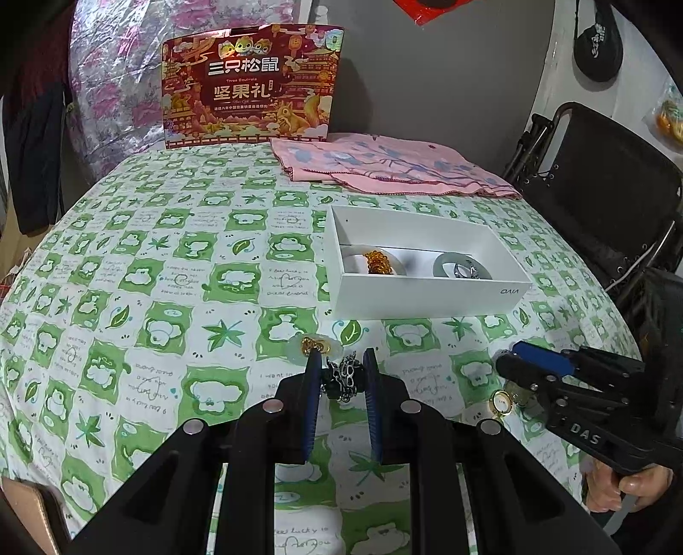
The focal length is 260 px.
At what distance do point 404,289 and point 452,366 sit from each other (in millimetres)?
70

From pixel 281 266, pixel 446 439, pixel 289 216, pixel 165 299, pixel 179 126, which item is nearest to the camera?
pixel 446 439

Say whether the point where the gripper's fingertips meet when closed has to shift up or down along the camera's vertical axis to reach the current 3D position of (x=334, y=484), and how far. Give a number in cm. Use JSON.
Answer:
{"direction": "down", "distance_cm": 6.9}

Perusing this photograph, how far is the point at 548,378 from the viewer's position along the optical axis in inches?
5.02

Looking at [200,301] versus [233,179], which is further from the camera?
[233,179]

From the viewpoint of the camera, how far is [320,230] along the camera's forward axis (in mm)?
272

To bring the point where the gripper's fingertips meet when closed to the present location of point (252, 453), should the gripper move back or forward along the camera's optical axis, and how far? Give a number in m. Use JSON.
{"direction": "back", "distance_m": 0.075}

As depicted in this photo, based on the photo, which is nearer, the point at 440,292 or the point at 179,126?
the point at 440,292

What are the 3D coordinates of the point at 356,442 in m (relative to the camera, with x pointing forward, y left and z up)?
(0.134, -0.007, -0.087)

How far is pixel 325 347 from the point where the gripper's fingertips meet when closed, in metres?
0.045

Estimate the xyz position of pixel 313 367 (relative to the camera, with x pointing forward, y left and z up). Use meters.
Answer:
(0.105, 0.013, -0.032)

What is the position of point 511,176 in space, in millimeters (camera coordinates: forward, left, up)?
(663, -541, 367)

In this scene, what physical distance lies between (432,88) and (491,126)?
257 millimetres

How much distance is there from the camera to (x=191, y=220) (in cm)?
25.0

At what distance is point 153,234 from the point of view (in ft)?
0.741

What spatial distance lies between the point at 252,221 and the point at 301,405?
0.747ft

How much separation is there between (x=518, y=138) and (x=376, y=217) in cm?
89.3

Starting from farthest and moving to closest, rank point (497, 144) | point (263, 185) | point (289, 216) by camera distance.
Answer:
point (497, 144)
point (263, 185)
point (289, 216)

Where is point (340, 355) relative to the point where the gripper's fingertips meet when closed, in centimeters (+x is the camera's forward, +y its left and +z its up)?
(4.4, 0.2, -0.9)

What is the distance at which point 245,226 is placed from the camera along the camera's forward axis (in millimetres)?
254

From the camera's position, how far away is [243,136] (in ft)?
1.562

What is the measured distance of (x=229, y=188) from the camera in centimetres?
31.0

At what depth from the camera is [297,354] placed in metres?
0.169

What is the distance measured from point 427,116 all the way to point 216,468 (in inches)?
34.71

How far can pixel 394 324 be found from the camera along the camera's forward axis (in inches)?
7.91

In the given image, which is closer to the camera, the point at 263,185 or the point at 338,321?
the point at 338,321

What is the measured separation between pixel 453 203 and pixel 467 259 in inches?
6.66
